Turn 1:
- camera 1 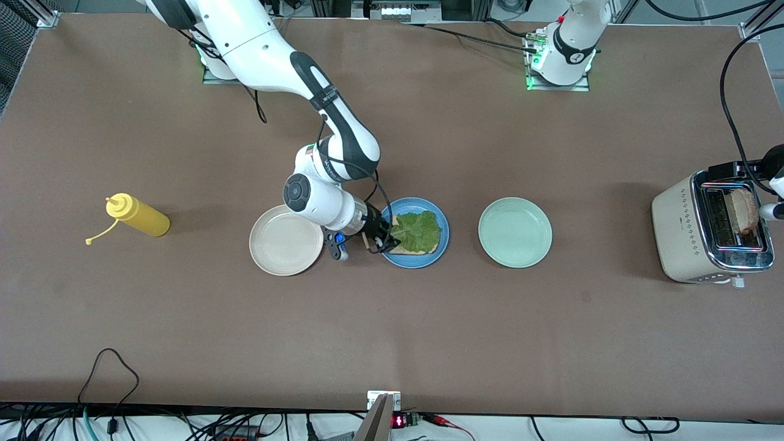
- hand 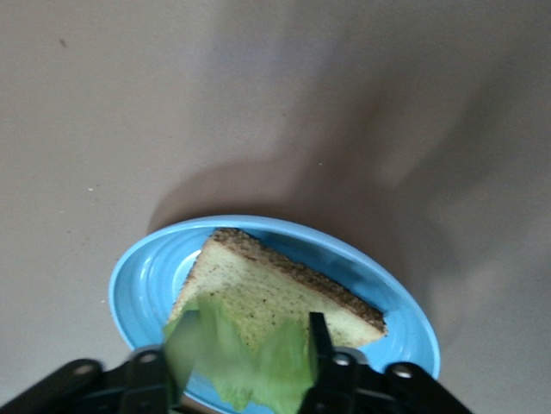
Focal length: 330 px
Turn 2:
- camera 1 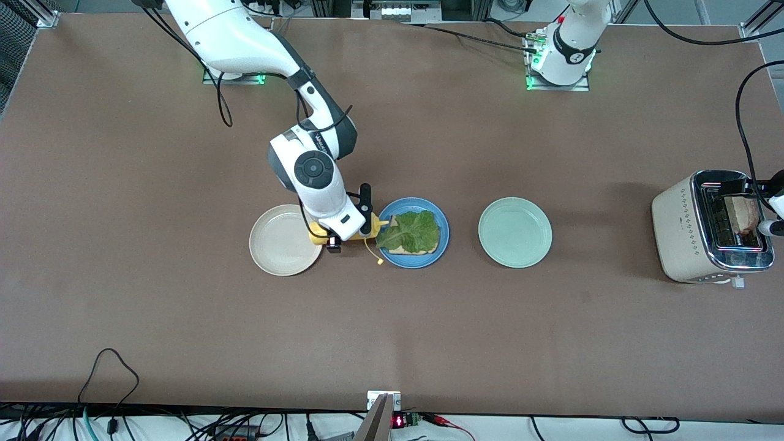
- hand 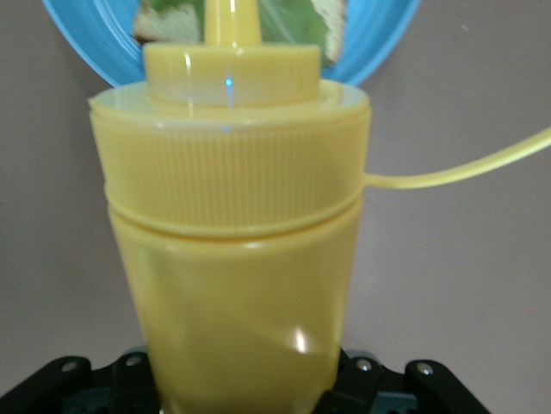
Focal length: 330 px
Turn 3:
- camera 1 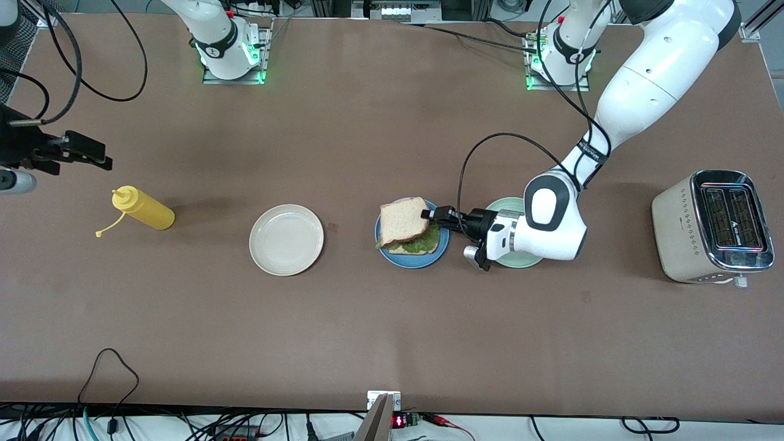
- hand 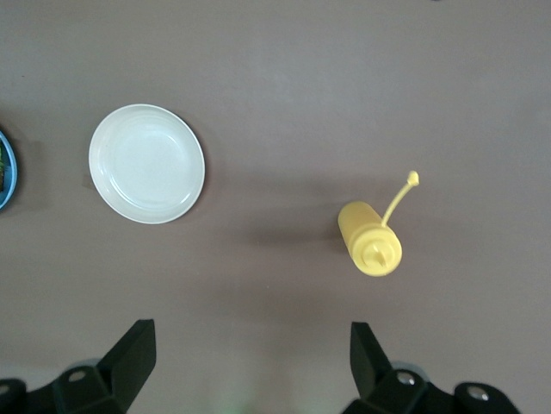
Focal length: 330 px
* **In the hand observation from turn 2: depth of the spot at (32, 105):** 192 millimeters
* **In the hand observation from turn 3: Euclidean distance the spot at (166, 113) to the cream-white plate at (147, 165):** 96 millimeters
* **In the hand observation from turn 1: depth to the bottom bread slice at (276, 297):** 181 millimeters
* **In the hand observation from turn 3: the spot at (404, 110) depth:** 527 millimeters
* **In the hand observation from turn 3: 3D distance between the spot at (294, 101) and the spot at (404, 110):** 174 millimeters
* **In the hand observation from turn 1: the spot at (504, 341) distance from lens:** 187 millimeters
